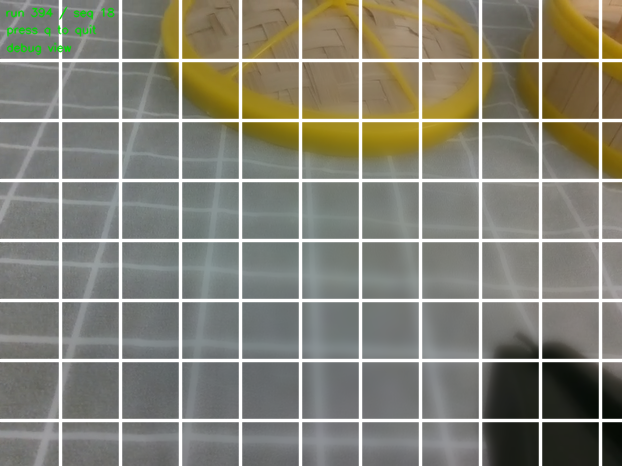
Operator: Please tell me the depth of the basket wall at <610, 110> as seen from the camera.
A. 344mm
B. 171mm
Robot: A.
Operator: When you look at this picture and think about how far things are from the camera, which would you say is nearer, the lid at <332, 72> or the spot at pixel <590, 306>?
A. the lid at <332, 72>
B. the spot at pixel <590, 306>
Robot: B.
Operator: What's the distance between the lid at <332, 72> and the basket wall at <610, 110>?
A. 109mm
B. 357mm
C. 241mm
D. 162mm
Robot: D.
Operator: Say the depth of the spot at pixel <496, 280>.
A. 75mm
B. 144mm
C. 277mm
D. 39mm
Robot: C.
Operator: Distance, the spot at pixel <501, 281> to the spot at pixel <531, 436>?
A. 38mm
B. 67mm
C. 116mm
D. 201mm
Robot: D.
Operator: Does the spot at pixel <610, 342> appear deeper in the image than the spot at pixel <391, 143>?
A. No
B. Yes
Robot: A.
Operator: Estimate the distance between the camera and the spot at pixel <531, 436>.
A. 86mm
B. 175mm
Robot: A.
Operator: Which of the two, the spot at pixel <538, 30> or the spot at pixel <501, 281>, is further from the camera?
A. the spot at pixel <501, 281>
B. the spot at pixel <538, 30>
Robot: B.
